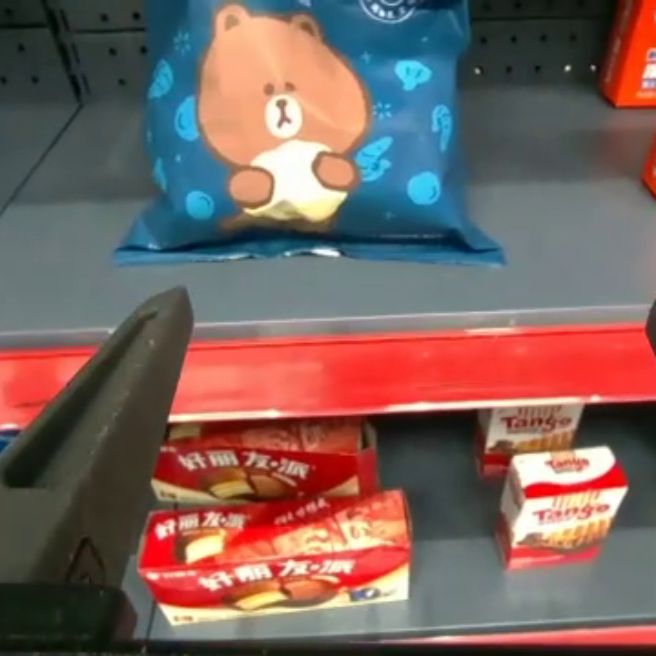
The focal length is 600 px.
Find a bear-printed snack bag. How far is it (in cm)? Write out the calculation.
Pixel: (301, 106)
Opposite edges: (144, 132), (458, 132)
Size in the image = 458 − 144 = 314 px
Actual size ≈ 14.6 cm
Depth = focal length × actual size / size in the image = 600 × 14.6 / 314 = 27.9 cm
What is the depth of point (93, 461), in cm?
8.0
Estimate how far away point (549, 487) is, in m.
0.502
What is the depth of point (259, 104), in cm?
25.5
